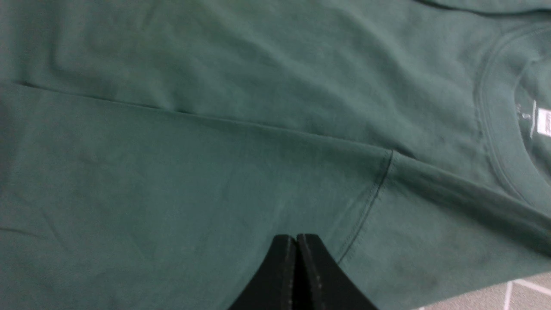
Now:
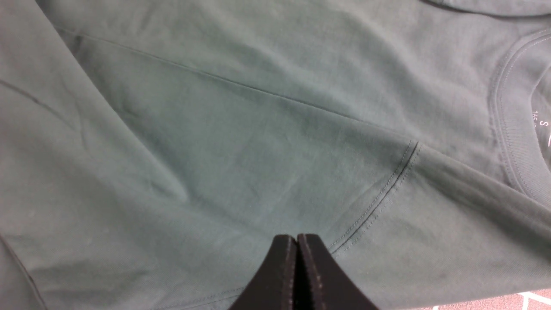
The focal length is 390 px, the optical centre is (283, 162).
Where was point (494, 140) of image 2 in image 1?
[479, 132]
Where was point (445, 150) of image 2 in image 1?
[433, 139]
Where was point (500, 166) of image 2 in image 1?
[485, 156]
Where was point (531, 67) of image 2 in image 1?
[514, 62]
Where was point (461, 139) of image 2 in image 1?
[448, 129]
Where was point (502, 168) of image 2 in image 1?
[487, 159]
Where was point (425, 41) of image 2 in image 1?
[415, 38]
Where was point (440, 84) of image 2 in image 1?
[428, 78]
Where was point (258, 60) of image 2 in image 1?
[257, 54]
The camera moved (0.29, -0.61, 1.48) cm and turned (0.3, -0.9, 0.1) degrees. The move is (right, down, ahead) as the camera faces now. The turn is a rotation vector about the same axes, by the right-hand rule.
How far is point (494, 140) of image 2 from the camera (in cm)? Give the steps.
Match in image 1: (479, 132)
Lens distortion: small
Corrected for the turn = (479, 132) rotated by (-0.3, 0.9, -0.1) degrees = (487, 133)
Shift in x = 487 - 494 = -7 px, too small to triangulate
Estimated depth ~ 25.5 cm
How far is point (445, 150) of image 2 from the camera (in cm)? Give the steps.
Match in image 1: (433, 139)
Lens distortion: small
Corrected for the turn = (433, 139) rotated by (-0.3, 0.9, -0.1) degrees = (440, 141)
Shift in y = 141 - 150 = -9 px, too small to triangulate
Estimated depth ~ 25.3 cm
